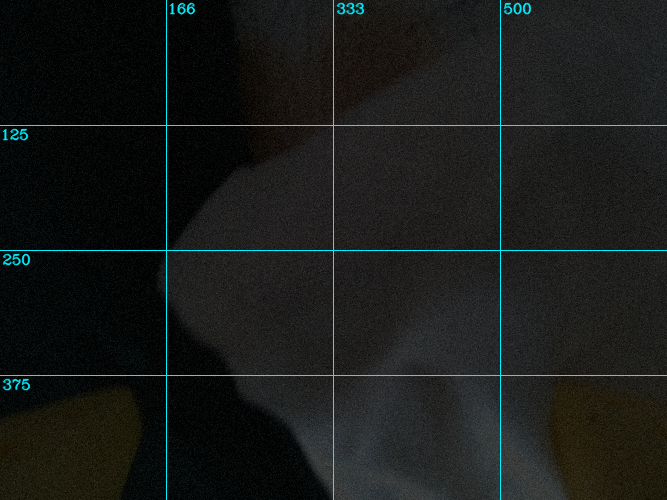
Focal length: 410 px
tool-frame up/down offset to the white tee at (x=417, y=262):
29 millimetres up
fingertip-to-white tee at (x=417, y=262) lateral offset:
18 millimetres right
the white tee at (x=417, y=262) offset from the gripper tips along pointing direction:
16 millimetres
